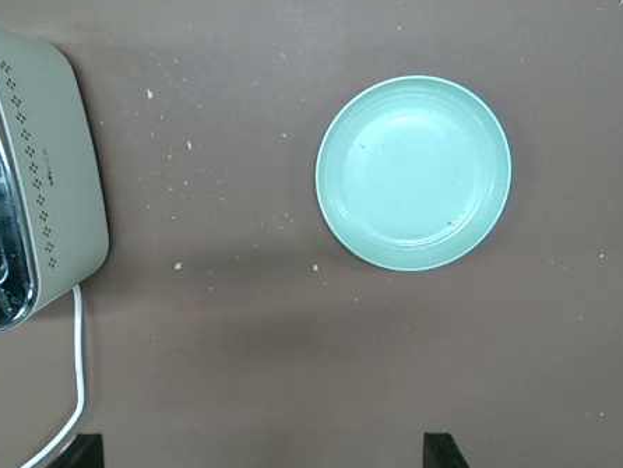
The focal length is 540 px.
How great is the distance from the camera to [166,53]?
0.549 meters

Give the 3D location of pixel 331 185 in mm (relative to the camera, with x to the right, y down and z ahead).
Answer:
(21, -51, 565)

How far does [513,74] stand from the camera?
1.820 ft

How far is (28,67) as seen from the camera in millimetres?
446

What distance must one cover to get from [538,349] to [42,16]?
25.23 inches

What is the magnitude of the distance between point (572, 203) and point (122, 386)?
1.784 feet

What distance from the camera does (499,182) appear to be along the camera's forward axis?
0.559 meters

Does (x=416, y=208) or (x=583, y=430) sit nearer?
(x=416, y=208)

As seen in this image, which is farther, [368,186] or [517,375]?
[517,375]

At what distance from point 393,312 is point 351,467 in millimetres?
201

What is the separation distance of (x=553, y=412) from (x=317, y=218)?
359 mm

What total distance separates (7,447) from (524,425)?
0.619 m

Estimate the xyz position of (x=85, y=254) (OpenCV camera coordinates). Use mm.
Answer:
(-218, 20, 516)

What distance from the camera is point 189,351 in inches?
24.21

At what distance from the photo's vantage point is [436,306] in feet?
1.985

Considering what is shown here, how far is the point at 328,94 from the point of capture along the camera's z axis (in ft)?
1.830

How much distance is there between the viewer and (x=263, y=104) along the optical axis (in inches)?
22.03

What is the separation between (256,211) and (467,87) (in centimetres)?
25.3

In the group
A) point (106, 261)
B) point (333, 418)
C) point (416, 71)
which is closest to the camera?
point (416, 71)

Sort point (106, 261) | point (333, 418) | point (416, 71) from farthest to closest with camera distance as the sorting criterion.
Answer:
point (333, 418) → point (106, 261) → point (416, 71)

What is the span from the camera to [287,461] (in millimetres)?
645

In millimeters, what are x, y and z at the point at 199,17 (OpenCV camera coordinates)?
(-113, -218, 542)

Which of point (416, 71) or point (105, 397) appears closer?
point (416, 71)
